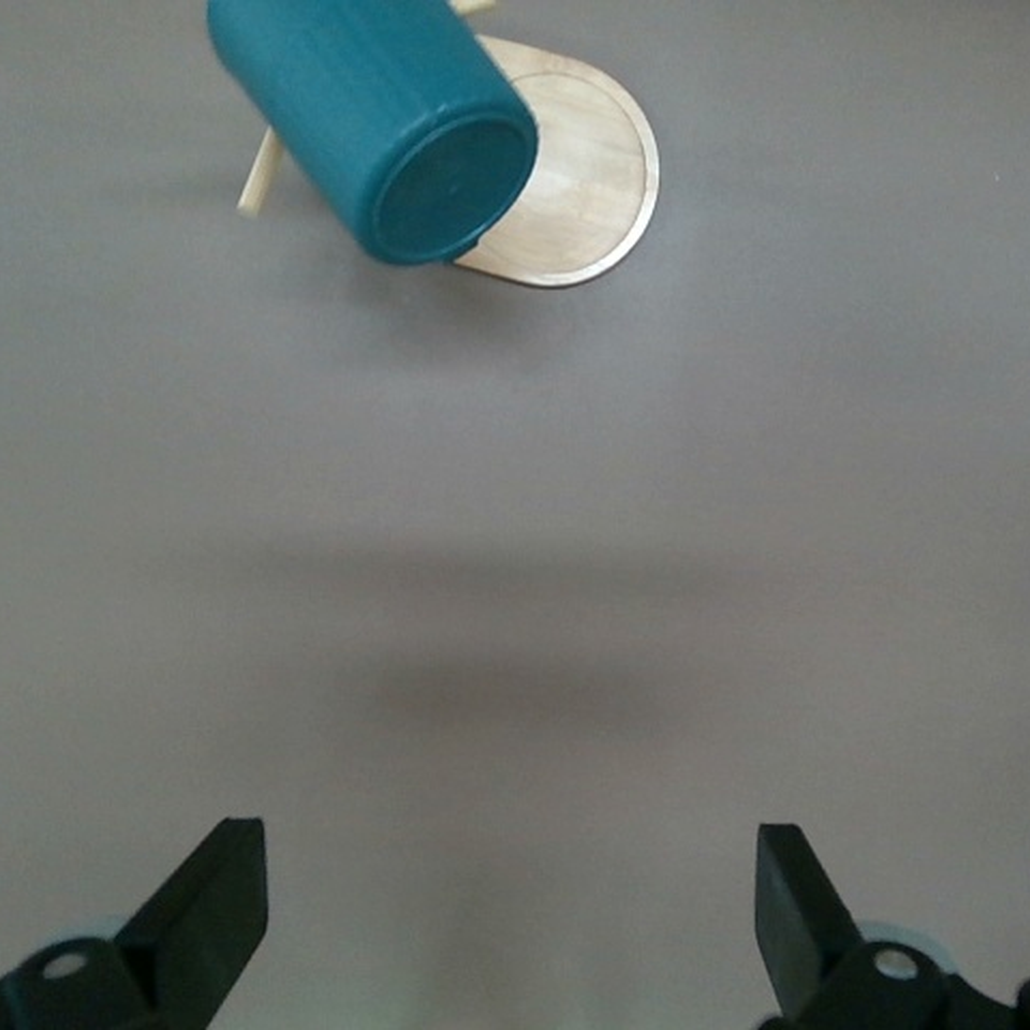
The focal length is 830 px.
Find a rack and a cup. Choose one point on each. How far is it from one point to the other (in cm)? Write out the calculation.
Rack: pixel (593, 183), depth: about 51.9 cm
Cup: pixel (389, 119), depth: about 25.9 cm
Gap in the image plane: about 11.2 cm
Depth gap = 51.9 - 25.9 = 26.0 cm
Straight-line distance = sqrt(gap in the image plane^2 + depth gap^2) = sqrt(11.2^2 + 26.0^2) = 28.3 cm
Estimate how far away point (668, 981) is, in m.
0.64
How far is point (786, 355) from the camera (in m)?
0.55
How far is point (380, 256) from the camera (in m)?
0.30
